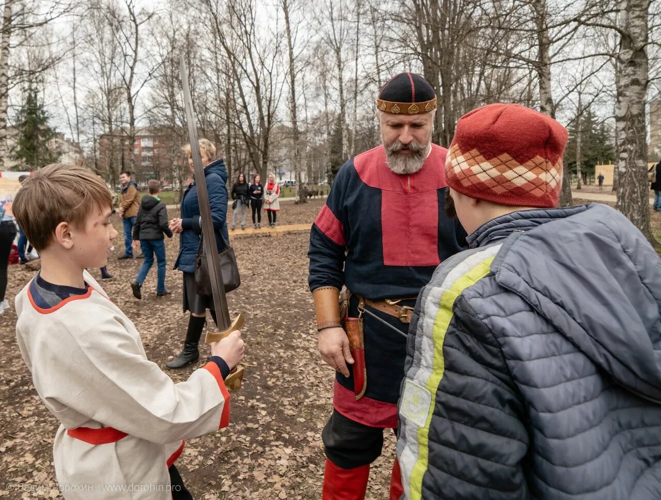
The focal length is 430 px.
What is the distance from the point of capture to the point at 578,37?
338 inches

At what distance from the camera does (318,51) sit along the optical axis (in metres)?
22.0

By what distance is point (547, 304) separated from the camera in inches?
31.5

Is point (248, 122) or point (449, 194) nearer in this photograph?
point (449, 194)

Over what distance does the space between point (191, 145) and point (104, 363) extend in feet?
2.78

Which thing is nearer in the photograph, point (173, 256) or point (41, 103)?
point (173, 256)

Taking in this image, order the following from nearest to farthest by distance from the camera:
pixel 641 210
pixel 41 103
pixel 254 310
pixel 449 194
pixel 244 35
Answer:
1. pixel 449 194
2. pixel 254 310
3. pixel 641 210
4. pixel 244 35
5. pixel 41 103

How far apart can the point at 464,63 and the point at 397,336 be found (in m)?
8.48

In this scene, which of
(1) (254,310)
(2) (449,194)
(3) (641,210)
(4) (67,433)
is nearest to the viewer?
(4) (67,433)

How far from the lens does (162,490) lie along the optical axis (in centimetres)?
142

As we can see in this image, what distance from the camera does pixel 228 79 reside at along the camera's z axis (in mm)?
19453

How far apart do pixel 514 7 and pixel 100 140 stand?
91.2ft

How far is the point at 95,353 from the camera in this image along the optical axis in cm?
119

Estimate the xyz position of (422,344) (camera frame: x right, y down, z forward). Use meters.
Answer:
(0.20, 0.21, 0.94)

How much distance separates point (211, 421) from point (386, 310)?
0.84m

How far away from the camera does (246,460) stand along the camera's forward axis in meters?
2.88

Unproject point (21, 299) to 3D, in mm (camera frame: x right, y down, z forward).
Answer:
(-977, 157, 1360)

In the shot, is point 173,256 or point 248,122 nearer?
point 173,256

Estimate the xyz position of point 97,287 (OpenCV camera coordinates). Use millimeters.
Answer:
(-867, 140, 1598)

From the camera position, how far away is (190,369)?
161 inches

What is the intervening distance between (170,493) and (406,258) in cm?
125

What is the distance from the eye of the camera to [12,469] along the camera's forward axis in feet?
9.09

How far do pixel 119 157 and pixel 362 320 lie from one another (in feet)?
116
